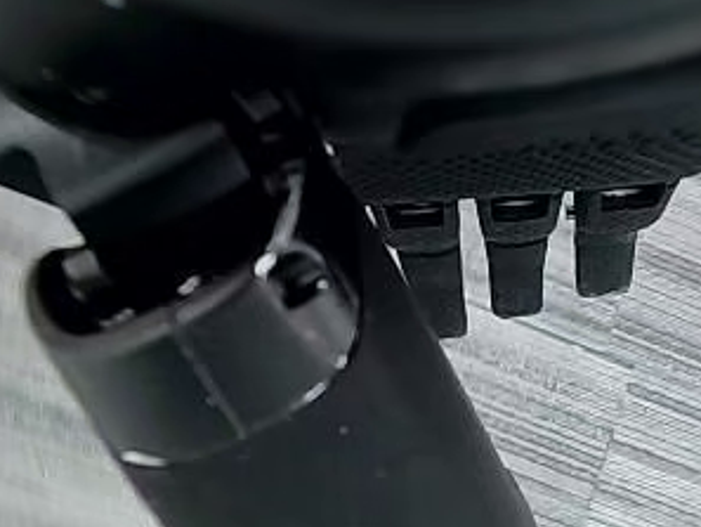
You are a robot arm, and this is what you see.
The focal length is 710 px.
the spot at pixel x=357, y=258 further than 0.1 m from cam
no
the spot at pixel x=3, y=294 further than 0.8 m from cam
no
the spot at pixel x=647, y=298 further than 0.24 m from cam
yes
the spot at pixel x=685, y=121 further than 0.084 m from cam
no
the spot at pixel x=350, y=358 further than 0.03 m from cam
yes
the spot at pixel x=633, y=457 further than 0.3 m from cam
yes
